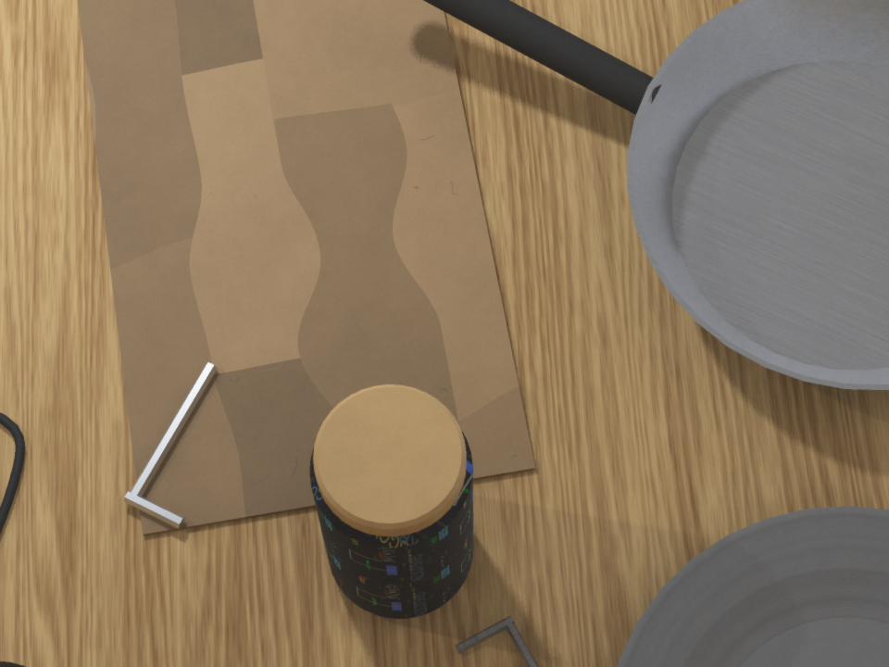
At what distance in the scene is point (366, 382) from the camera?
1.110 meters

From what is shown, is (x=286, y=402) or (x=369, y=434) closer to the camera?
(x=369, y=434)

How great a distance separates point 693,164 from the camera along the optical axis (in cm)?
115.5

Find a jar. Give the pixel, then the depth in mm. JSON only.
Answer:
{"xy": [394, 500], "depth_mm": 928}

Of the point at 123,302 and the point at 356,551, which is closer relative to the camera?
the point at 356,551

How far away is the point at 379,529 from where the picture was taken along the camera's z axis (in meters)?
0.927

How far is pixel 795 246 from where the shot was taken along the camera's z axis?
113.5cm

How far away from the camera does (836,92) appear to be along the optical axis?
1.170 metres

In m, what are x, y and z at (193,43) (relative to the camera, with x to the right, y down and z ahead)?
(-0.142, -0.164, 1.190)

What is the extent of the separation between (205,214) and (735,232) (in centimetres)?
28.8

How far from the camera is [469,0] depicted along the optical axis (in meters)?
1.128

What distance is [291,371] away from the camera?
1.113 meters

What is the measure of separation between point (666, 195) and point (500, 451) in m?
0.170

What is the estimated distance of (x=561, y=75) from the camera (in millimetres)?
1182

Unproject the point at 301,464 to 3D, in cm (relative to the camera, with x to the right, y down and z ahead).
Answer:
(-7.4, 6.8, 109.2)

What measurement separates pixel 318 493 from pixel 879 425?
1.054 ft

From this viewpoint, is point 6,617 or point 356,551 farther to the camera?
point 6,617

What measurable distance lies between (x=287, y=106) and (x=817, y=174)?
0.294 m
